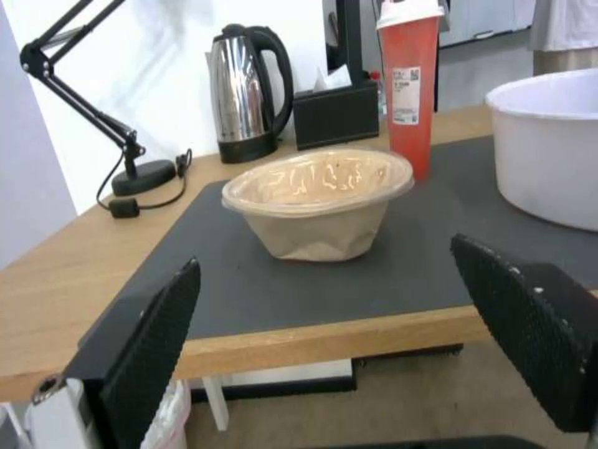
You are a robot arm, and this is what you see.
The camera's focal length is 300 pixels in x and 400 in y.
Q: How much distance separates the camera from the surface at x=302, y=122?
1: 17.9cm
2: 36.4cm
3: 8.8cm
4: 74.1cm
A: 4
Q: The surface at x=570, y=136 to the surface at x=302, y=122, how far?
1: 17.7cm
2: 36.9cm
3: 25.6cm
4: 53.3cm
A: 4
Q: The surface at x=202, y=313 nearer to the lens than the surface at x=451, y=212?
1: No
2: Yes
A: 2
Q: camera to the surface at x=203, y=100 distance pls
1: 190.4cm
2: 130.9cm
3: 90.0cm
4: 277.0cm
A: 3
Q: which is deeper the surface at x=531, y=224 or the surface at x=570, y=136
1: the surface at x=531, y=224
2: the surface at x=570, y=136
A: 1
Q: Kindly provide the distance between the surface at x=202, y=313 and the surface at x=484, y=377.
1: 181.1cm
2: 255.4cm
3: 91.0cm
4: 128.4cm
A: 4
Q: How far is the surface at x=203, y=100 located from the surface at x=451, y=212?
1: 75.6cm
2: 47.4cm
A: 1
